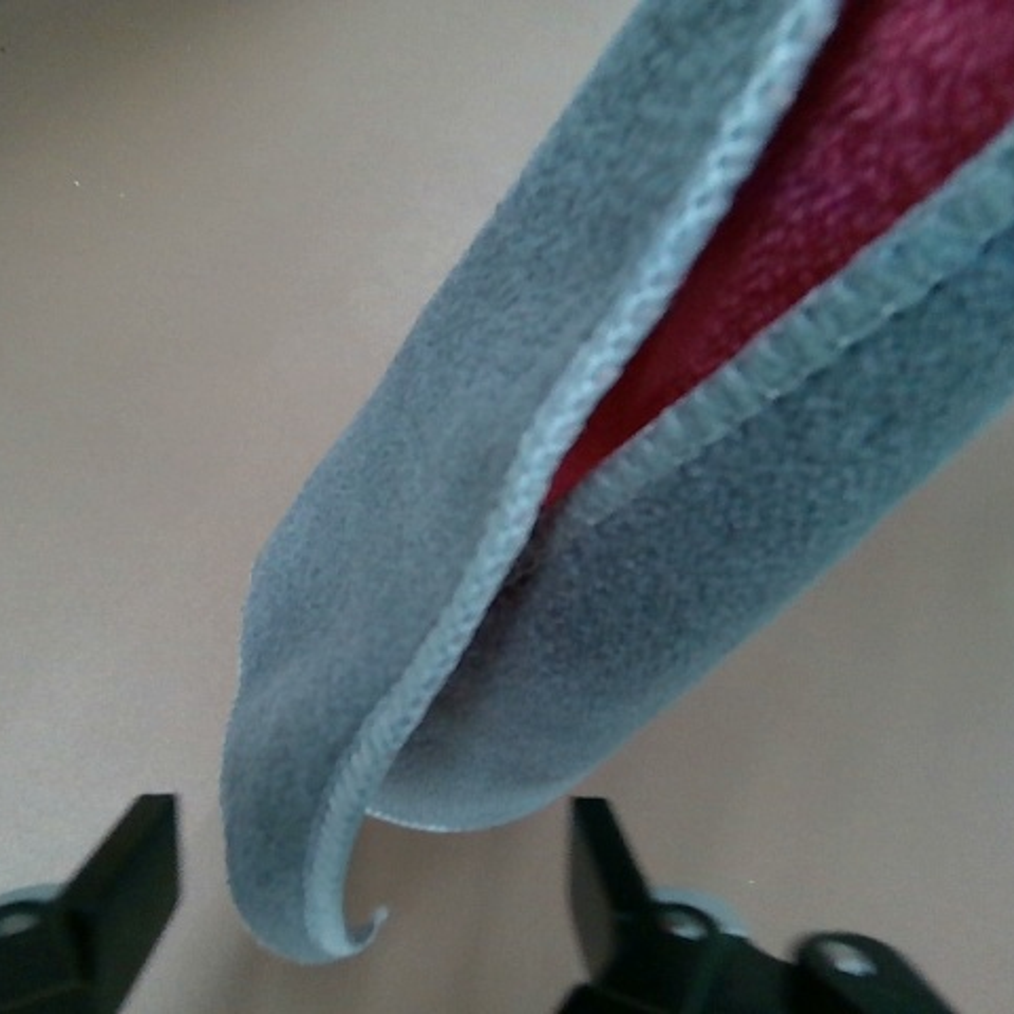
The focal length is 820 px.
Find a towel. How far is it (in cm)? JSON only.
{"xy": [793, 243], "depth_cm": 8.2}
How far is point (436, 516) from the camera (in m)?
0.117
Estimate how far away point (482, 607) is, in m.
0.109
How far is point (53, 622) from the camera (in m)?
0.348
